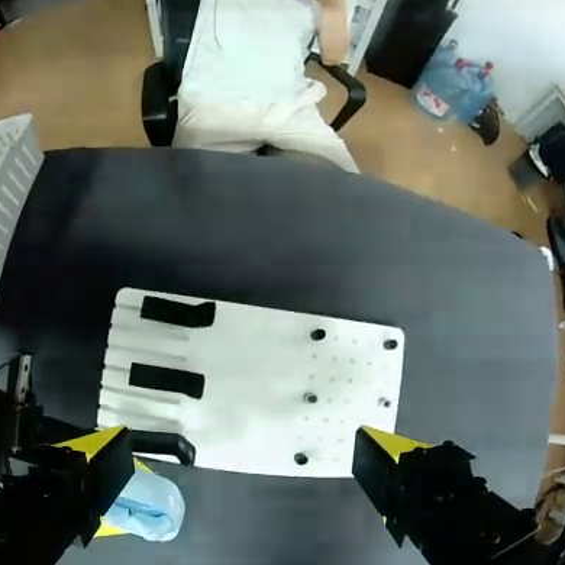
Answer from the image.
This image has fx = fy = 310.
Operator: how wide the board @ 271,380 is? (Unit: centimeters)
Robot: 15.8
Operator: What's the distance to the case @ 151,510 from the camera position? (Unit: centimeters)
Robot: 12.6
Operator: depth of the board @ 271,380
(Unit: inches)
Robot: 11.1
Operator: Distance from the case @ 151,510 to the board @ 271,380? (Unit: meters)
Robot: 0.174
